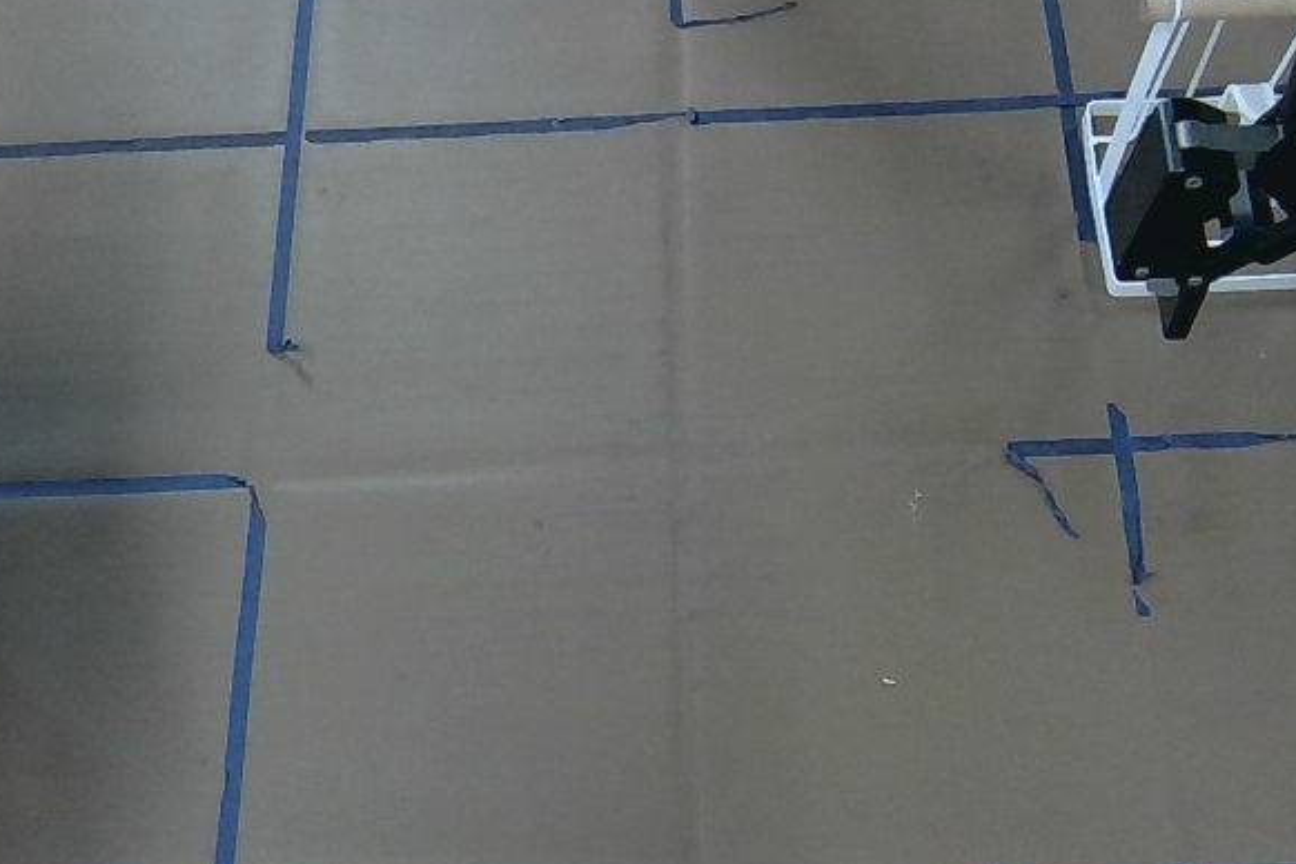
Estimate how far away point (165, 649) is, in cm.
85.6
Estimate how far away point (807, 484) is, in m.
0.873
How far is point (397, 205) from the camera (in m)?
0.965
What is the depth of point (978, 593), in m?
0.844
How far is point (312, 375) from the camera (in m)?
0.923
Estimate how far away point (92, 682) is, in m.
0.854
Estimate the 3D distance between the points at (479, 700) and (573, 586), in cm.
8.1
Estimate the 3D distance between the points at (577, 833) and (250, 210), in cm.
44.8
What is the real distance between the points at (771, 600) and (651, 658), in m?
0.073
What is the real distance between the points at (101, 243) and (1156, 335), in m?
0.645
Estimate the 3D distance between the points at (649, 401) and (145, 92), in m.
0.406
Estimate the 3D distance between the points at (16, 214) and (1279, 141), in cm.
79.5
